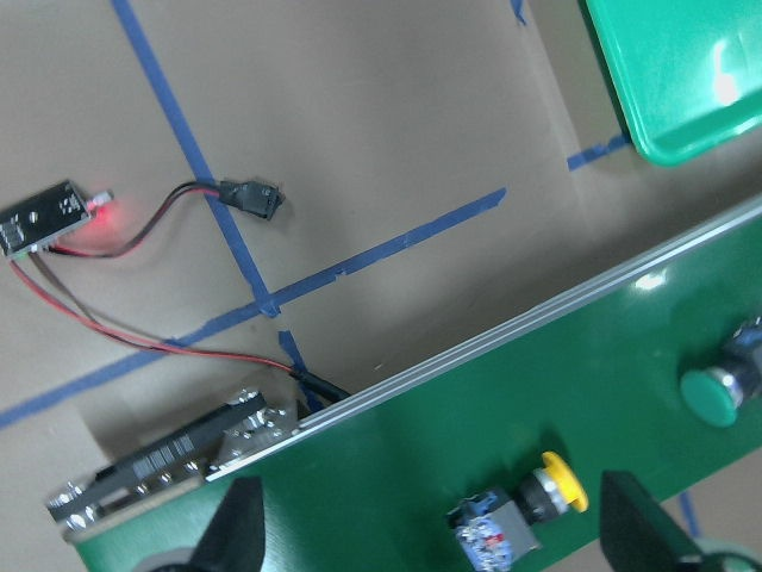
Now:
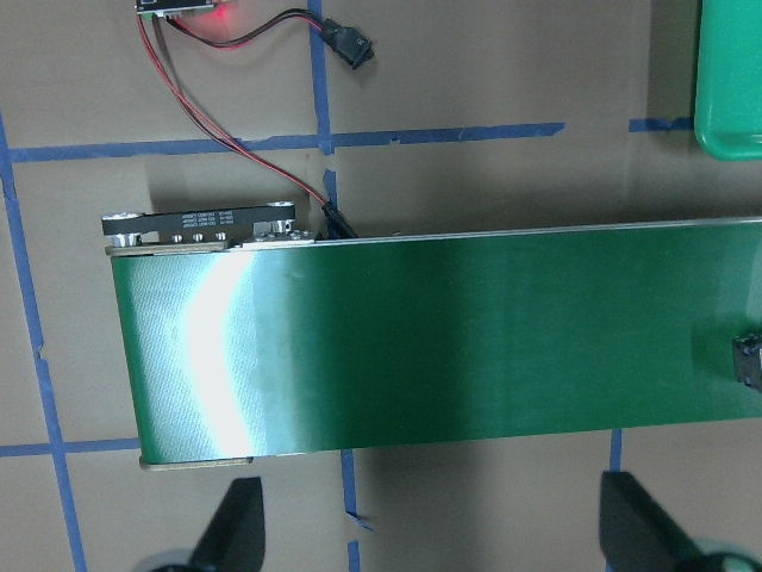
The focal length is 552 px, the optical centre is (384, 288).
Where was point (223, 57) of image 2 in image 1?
[122, 261]
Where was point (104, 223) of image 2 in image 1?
[51, 510]
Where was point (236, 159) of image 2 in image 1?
[176, 360]
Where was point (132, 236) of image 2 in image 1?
[89, 509]
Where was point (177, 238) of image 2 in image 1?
[143, 489]
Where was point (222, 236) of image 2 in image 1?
[192, 466]
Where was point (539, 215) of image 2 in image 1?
[517, 288]
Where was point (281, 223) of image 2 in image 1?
[253, 418]
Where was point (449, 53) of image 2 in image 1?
[361, 165]
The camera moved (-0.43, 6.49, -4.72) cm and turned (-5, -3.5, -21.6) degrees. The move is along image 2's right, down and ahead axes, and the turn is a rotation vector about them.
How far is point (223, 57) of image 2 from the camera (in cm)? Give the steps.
In image 1: (122, 261)
Lens distortion: small
With the camera's turn undone = (122, 261) rotated by (5, 3.5, 21.6) degrees = (194, 127)
Disparity in y = 127 - 57 = 70 px
Pixels from centre = 127 - 288 = -161 px
Depth = (focal length × move down - pixels from centre × move ahead) / disparity = (552 × 6.49 - (-161) × (-4.72)) / 70 = (3582.48 - 759.92) / 70 = 2822.56 / 70 = 40.3 cm
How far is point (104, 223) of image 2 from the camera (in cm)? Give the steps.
In image 1: (51, 510)
Lens distortion: small
With the camera's turn undone = (51, 510) rotated by (5, 3.5, 21.6) degrees = (55, 327)
Disparity in y = 327 - 223 = 104 px
Pixels from centre = 327 - 288 = 39 px
Depth = (focal length × move down - pixels from centre × move ahead) / disparity = (552 × 6.49 - 39 × (-4.72)) / 104 = (3582.48 - (-184.08)) / 104 = 3766.56 / 104 = 36.2 cm
